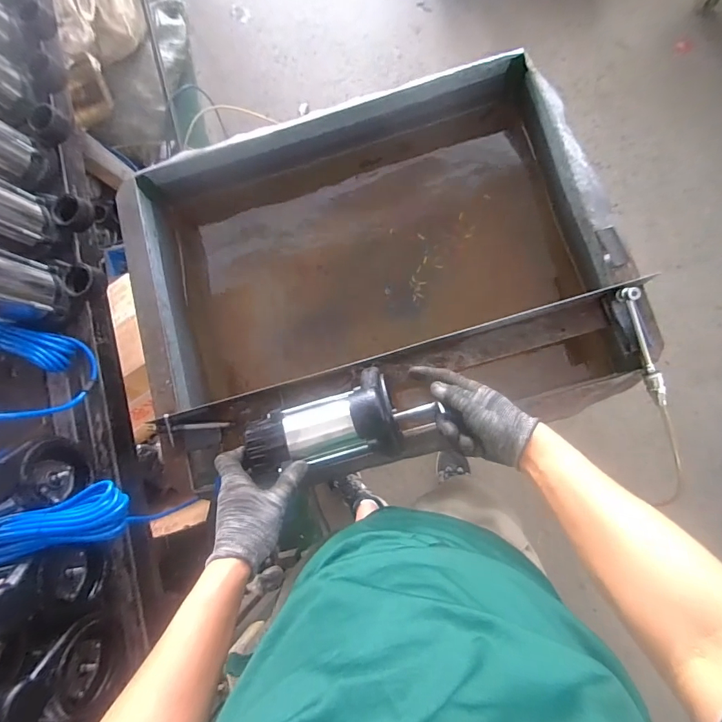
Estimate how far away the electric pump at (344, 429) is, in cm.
51.2
